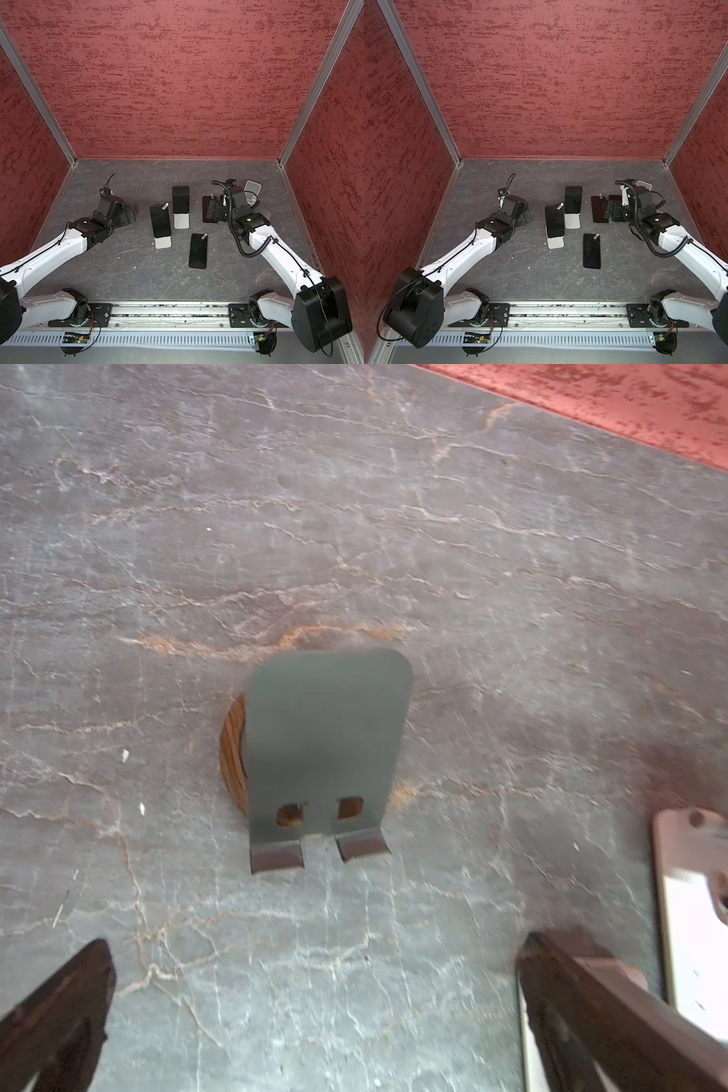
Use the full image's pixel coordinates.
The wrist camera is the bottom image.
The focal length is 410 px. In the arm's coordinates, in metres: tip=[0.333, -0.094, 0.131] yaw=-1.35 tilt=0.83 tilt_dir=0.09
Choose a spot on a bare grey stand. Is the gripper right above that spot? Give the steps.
Bare grey stand: at (325, 741)
Where the gripper would land: (279, 922)
Offset right in the picture ≈ 0.014 m
Offset up in the picture ≈ 0.070 m
Picture right, in the arm's axes = (cos(yaw), sin(yaw)) = (cos(-1.35), sin(-1.35)) = (0.219, -0.976)
Picture up, in the arm's axes = (-sin(yaw), cos(yaw)) = (0.976, 0.219)
Move = offset right · picture right + offset up · picture up = 0.014 · (0.219, -0.976) + 0.070 · (0.976, 0.219) = (0.071, 0.002) m
Goal = tip + move = (0.333, -0.094) + (0.071, 0.002) = (0.404, -0.092) m
Length of the move = √(0.071² + 0.002²) = 0.071 m
Lined up (within 0.02 m)? 0.071 ≥ 0.02, so no
